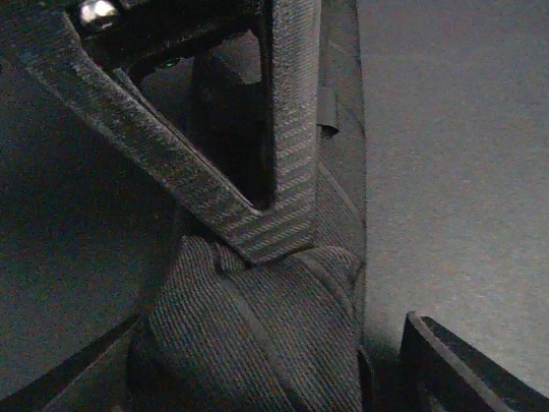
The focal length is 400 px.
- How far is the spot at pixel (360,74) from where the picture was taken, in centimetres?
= 13.0
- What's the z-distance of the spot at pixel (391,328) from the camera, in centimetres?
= 10.3
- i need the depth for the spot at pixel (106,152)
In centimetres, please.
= 12.9
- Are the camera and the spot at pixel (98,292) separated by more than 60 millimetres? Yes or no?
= yes
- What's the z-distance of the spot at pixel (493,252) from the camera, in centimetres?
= 11.2
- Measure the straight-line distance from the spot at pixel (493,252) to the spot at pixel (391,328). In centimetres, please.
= 3.8
